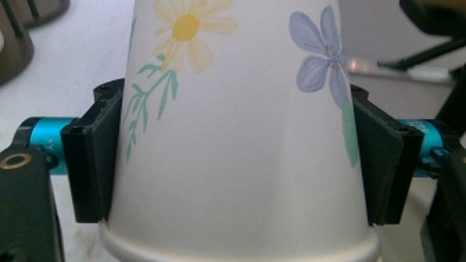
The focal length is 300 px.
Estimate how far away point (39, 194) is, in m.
0.056
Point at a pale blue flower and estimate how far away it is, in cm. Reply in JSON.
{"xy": [321, 56], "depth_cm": 6.8}
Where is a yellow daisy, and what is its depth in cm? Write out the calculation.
Pixel: (186, 28)
Edges: (165, 24), (235, 26)
Size in pixels = √((235 − 165)² + (26 − 24)²) = 70 px
Real size ≈ 1.6 cm
Distance from the camera = focal length × real size ÷ size in pixels = 300 × 1.6 ÷ 70 = 6.9 cm
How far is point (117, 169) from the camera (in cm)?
7.4
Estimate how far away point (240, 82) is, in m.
0.062
